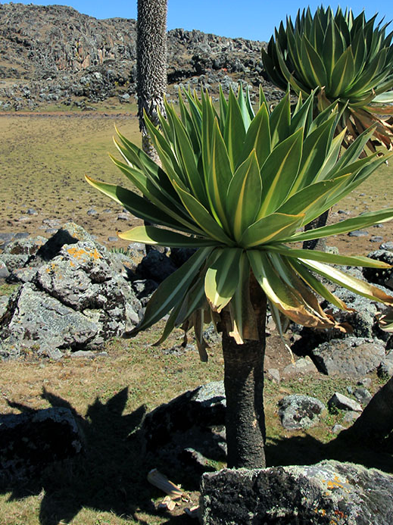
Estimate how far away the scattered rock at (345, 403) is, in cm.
626.6
